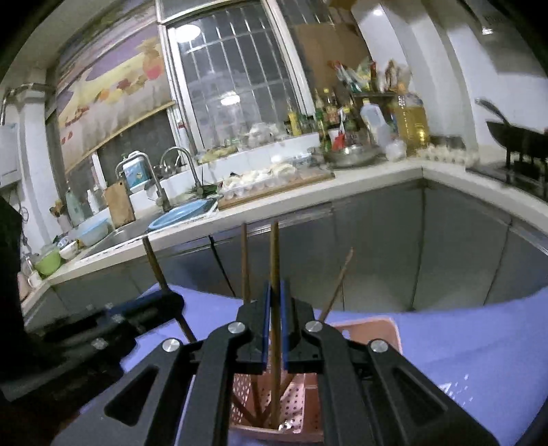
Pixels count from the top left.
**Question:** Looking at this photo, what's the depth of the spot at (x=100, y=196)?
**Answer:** 106.7 cm

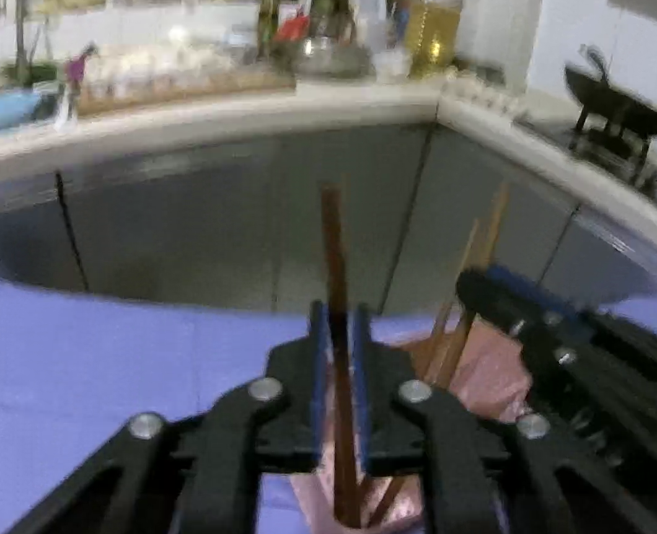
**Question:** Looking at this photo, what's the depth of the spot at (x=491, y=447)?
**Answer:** 6.9 cm

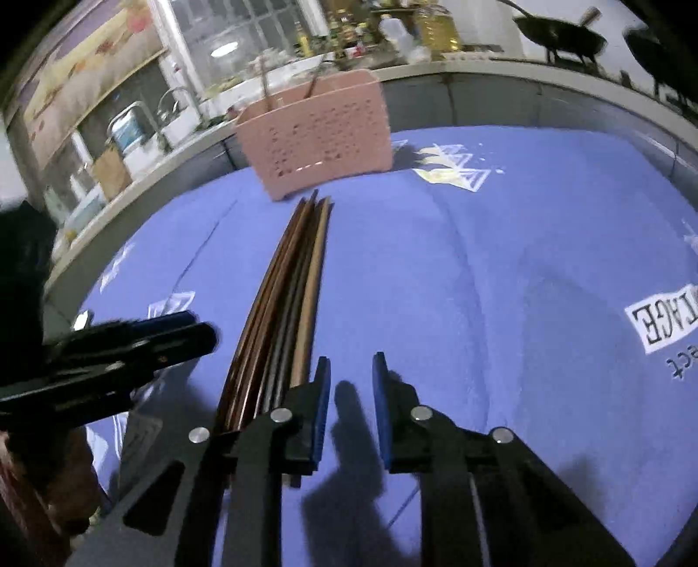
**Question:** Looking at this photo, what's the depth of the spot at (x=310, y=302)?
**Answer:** 17.1 cm

